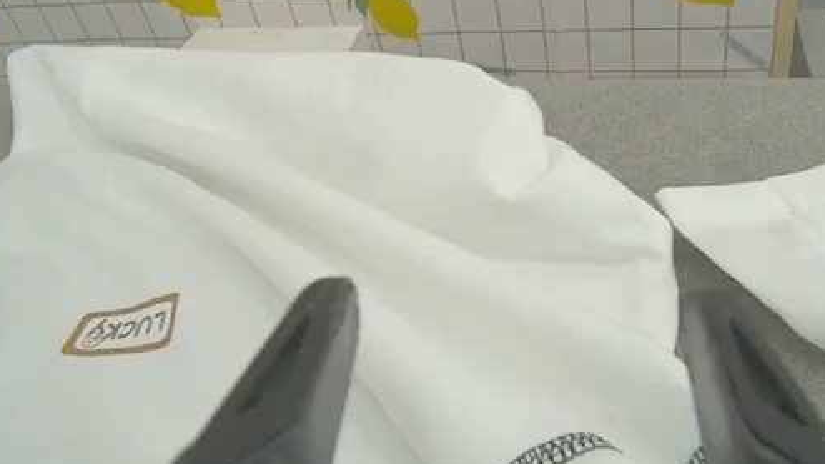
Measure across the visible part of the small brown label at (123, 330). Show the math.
Physical size ≈ 4.1 cm
Edge pixels: (64, 345), (175, 318)
Size in pixels = √((175 − 64)² + (345 − 318)²) = 114 px
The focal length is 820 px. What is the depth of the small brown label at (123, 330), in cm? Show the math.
Distance from the camera = focal length × physical size / size in pixels = 820 × 4.1 / 114 = 29.5 cm
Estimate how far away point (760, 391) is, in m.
0.088
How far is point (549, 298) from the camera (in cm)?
23.8
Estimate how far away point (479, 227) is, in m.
0.273
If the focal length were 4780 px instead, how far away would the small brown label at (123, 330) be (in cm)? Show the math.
Distance from the camera = focal length × physical size / size in pixels = 4780 × 4.1 / 114 = 171.9 cm
